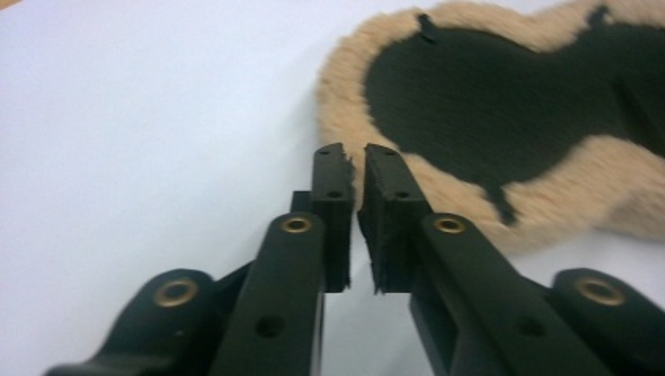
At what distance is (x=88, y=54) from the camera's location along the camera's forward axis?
0.678 ft

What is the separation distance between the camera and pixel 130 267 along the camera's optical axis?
134 millimetres

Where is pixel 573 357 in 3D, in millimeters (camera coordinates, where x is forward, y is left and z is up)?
(45, -32, -23)

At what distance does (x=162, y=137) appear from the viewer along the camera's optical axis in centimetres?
17.0

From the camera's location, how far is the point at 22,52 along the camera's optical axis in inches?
8.18

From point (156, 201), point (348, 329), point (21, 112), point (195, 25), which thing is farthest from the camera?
point (195, 25)

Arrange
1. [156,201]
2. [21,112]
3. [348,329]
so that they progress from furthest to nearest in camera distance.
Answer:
[21,112] > [156,201] > [348,329]

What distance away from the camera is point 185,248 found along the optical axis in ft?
0.453

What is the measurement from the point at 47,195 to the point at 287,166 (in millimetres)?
109

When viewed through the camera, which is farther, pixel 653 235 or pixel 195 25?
pixel 195 25

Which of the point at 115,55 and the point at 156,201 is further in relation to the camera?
the point at 115,55

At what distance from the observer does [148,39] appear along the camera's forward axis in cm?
21.4

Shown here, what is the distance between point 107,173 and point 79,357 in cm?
8.0

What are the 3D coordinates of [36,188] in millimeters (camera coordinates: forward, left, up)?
(154, 135, -1)

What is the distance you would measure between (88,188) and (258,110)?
0.087m

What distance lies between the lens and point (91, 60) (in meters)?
0.203

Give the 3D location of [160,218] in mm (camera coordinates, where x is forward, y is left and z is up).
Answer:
(145, 73, -13)

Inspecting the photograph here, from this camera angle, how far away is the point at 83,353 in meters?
0.118

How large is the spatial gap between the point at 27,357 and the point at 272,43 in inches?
7.47

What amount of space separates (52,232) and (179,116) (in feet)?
0.252

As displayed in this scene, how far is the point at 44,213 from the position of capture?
14.7 centimetres

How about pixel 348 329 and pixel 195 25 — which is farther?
pixel 195 25
